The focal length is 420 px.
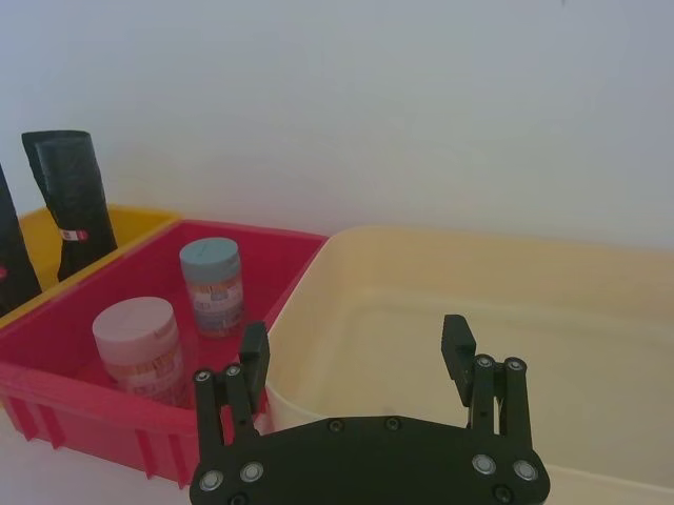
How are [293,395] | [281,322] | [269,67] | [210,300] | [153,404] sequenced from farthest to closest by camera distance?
[269,67], [210,300], [293,395], [281,322], [153,404]

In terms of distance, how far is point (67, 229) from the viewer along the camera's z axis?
0.40 m

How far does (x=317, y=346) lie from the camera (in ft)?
1.16

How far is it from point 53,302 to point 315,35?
31.0 cm

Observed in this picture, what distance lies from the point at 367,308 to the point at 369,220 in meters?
0.09

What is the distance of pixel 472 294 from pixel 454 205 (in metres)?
0.09

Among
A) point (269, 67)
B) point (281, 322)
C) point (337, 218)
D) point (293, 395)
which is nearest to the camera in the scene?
point (281, 322)

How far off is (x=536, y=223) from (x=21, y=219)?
0.53 m

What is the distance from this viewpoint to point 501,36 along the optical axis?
0.33 metres

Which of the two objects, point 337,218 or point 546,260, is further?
point 337,218

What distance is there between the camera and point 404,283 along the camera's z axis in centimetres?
41.3

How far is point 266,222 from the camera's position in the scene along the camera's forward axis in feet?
1.56

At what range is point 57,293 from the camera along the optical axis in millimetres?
318

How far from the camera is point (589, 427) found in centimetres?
28.2

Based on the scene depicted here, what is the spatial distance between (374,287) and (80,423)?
0.27 m

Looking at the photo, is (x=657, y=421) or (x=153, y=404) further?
(x=657, y=421)

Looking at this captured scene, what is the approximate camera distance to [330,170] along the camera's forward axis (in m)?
0.42

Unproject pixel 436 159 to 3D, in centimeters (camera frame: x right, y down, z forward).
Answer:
(9.1, -8.7, 38.5)

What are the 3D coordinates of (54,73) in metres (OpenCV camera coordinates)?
(-0.331, -0.209, 0.476)

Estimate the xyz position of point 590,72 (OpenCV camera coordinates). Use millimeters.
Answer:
(194, -140, 317)

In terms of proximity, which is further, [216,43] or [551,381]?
[216,43]

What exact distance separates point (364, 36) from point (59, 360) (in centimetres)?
36.3

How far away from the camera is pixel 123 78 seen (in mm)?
454
